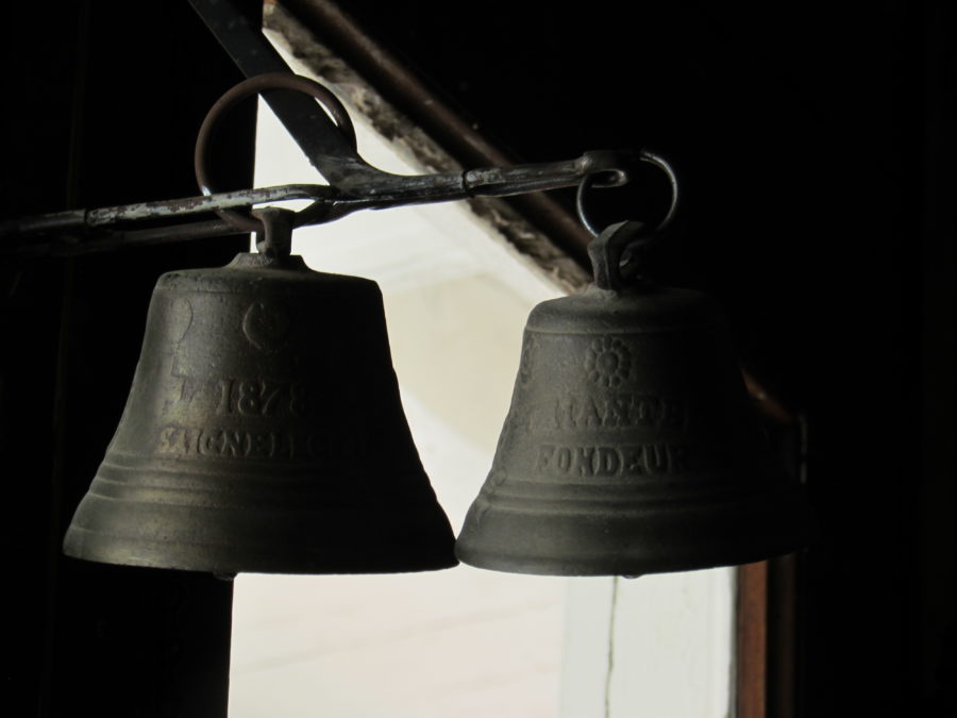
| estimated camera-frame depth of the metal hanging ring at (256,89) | 715 millimeters. |
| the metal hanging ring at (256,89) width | 51 millimeters. |
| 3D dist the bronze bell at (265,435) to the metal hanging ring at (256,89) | 116 millimeters. |
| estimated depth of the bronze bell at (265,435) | 704 millimeters. |
